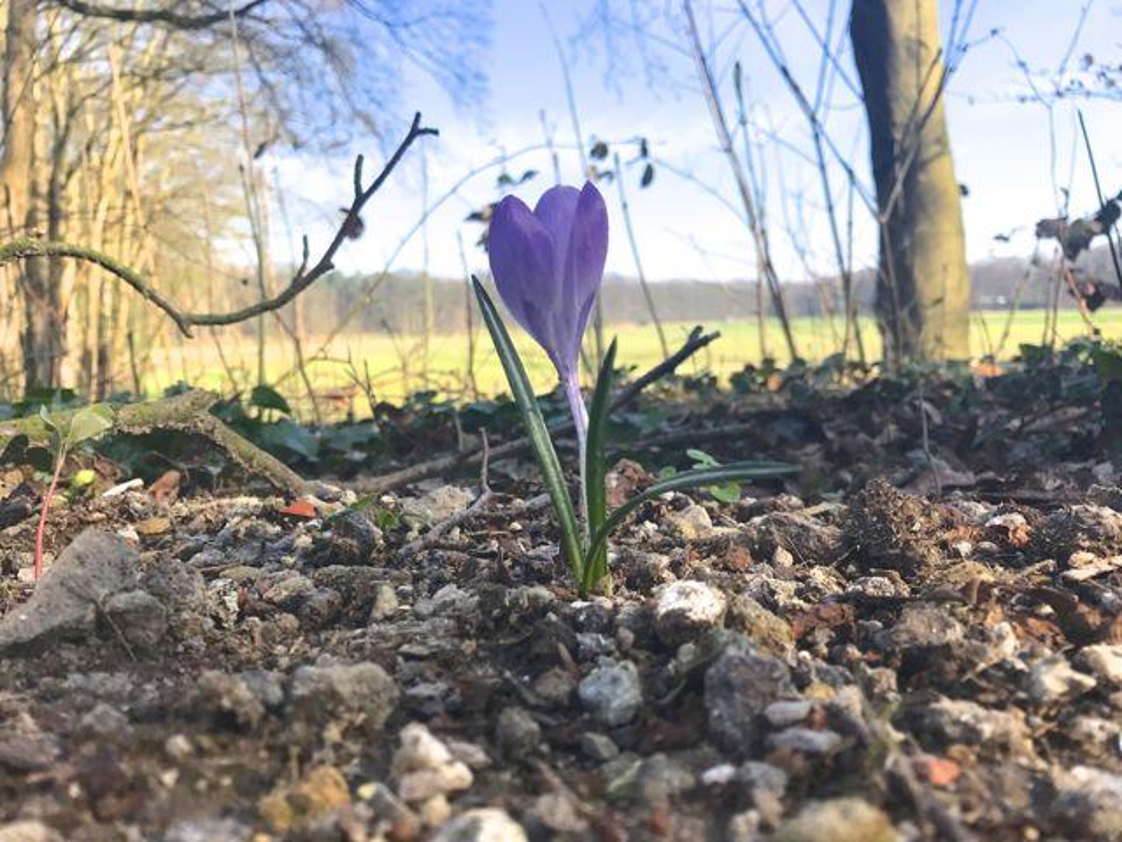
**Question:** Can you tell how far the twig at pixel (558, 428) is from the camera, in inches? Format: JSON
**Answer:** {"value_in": 24.1}

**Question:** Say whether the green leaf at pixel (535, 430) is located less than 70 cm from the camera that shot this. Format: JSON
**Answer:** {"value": true}

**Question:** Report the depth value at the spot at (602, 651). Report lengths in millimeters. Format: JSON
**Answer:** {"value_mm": 355}

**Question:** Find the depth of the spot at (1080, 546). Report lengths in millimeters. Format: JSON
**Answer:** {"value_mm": 416}

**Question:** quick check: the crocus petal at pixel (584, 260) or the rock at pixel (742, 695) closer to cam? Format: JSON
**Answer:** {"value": "rock"}

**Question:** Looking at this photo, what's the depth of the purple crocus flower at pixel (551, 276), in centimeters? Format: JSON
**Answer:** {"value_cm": 38.9}

